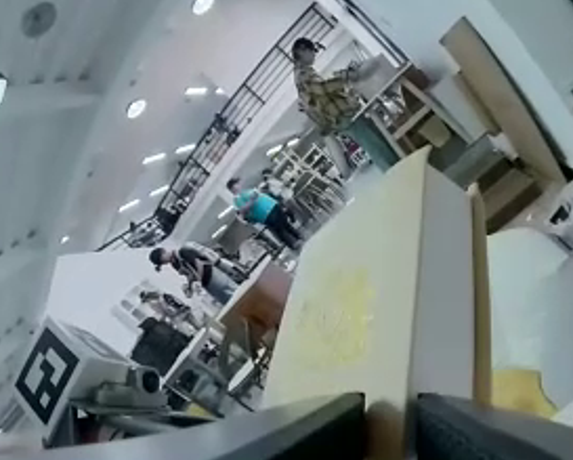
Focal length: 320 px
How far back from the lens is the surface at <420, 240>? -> Its depth is about 11.6 centimetres.
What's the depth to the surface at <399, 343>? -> Roughly 10.6 centimetres.
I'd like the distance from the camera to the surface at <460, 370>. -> I'd estimate 10.1 centimetres.
